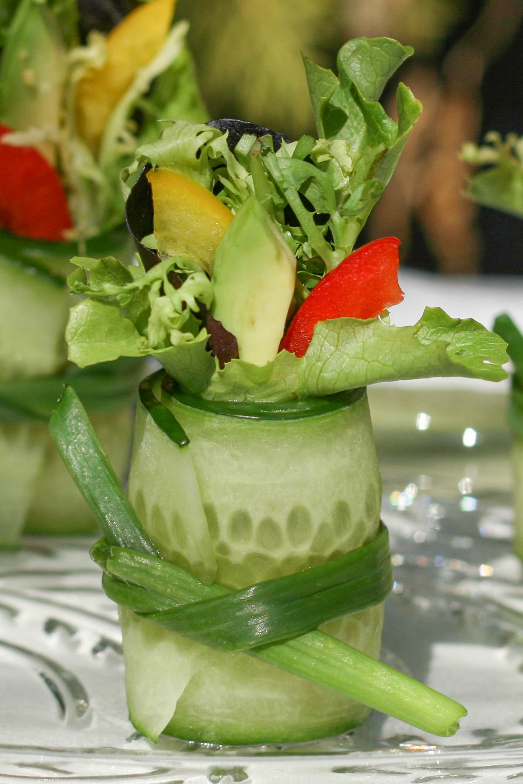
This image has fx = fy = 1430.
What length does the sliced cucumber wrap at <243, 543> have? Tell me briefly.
Probably 2 inches.
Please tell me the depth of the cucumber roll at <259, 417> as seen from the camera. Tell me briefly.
About 8 inches from the camera.
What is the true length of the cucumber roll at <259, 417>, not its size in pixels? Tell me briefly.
Roughly 4 inches.
